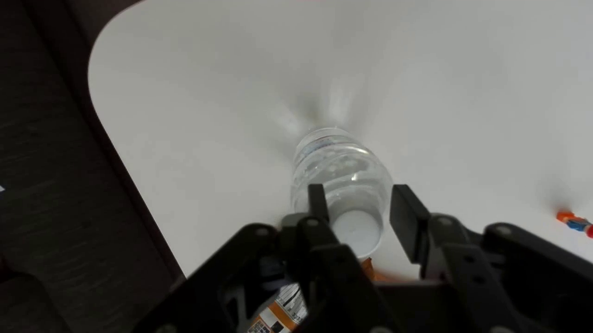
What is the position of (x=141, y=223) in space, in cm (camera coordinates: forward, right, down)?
(82.5, -38.2, 13.3)

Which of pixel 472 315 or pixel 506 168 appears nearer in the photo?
pixel 472 315

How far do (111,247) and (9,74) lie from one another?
0.41 m

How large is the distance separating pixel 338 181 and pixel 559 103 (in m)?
0.28

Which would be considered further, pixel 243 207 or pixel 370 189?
pixel 243 207

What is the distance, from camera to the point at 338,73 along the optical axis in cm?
32.6

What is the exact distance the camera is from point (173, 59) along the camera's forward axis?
12.98 inches

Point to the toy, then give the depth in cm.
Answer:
[575, 222], 33.7 cm

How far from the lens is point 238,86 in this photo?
0.33m

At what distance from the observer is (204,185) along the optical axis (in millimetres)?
358

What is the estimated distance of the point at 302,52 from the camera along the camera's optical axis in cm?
32.3

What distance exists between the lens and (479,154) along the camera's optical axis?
33.9 centimetres

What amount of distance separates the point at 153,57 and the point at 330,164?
0.24 meters

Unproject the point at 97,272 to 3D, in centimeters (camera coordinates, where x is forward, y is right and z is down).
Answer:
(73.6, -43.5, 22.4)

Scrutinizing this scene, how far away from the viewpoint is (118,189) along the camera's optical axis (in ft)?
2.62

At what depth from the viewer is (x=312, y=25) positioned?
31.7 centimetres

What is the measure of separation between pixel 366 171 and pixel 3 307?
813 mm

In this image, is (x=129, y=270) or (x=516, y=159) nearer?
(x=516, y=159)
